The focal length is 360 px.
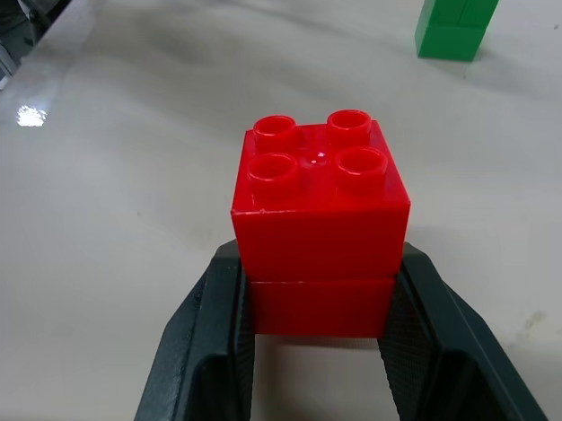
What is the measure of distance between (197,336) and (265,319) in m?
0.023

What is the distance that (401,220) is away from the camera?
6.4 cm

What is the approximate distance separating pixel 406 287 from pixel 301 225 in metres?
0.024

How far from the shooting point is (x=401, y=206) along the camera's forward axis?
0.063 metres

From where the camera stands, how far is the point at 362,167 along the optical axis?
6.9cm

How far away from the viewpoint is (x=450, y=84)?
0.187m

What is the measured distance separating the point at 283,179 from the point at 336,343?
2.03 inches

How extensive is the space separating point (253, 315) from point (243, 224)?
0.079 ft

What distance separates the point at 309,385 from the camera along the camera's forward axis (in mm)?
88

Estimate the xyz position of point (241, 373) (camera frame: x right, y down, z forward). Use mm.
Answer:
(-7, 29, 63)

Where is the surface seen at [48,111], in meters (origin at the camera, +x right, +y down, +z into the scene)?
(-0.113, -0.048, 0.168)

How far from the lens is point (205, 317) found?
62 millimetres

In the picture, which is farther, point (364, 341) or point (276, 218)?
point (364, 341)

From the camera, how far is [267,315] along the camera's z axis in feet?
0.260

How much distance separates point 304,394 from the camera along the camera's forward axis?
8.6 cm

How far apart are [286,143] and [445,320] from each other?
0.047m

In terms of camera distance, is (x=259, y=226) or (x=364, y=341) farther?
(x=364, y=341)

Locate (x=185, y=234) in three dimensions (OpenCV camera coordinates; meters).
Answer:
(-0.031, 0.008, 0.116)

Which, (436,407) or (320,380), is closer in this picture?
(436,407)

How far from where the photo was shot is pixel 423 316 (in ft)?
0.205
